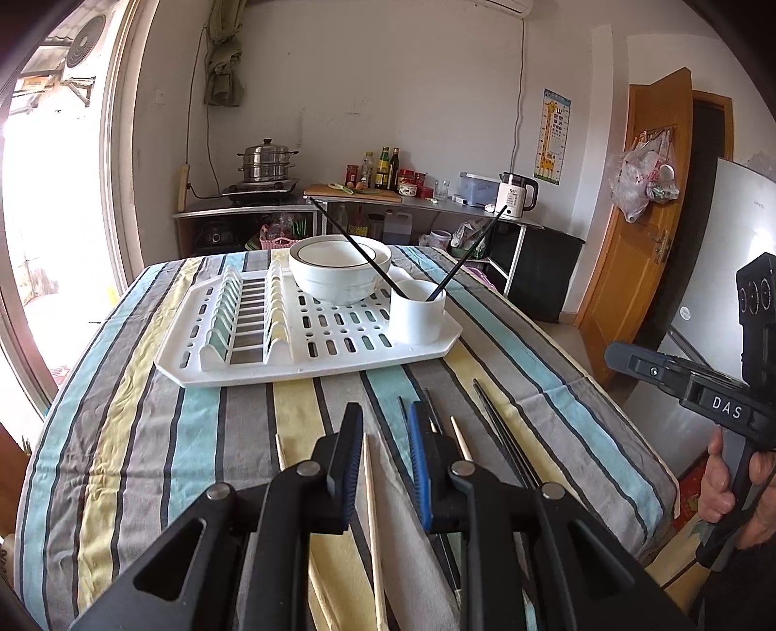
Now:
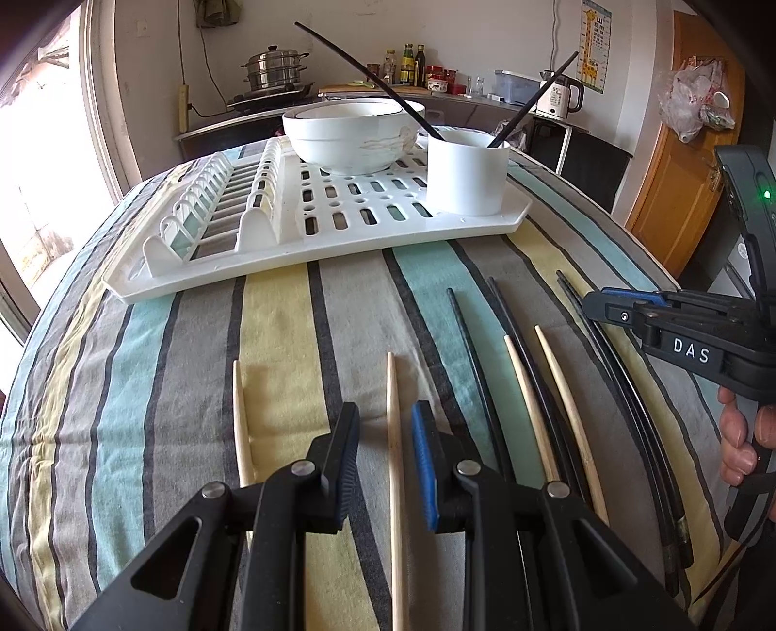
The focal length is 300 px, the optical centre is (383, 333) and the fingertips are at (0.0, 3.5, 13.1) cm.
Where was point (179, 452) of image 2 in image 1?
[243, 483]
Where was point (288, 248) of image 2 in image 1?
[300, 367]
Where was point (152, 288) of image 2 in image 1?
[205, 381]
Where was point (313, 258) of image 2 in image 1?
[316, 375]
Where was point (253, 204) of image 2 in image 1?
[272, 329]
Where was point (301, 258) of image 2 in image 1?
[309, 375]
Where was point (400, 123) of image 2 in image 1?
[373, 273]
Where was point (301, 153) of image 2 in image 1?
[301, 287]
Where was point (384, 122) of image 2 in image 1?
[362, 272]
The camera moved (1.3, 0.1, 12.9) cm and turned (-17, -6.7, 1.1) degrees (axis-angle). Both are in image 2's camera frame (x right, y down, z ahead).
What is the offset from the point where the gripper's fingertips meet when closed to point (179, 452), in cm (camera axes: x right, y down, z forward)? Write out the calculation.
In image 1: (243, 483)
Lens distortion: too large to triangulate
Estimated depth ≈ 11.1 cm
Right of the camera ≈ -9.9 cm
Down from the camera ≈ 5.7 cm
Offset = (right, down, depth) − fingertips = (-9.9, 5.7, 11.1) − (0.0, 3.5, 13.1) = (-9.9, 2.2, -2.0) cm
If I closed now, would that point be between the fingertips? no
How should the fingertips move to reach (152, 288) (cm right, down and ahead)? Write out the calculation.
In image 1: (205, 381)
Lens distortion: too large to triangulate
Estimated depth ≈ 16.0 cm
Right of the camera ≈ -16.0 cm
Down from the camera ≈ -3.2 cm
Offset = (right, down, depth) − fingertips = (-16.0, -3.2, 16.0) − (0.0, 3.5, 13.1) = (-16.0, -6.7, 2.9) cm
If I closed now, would that point be between the fingertips? no
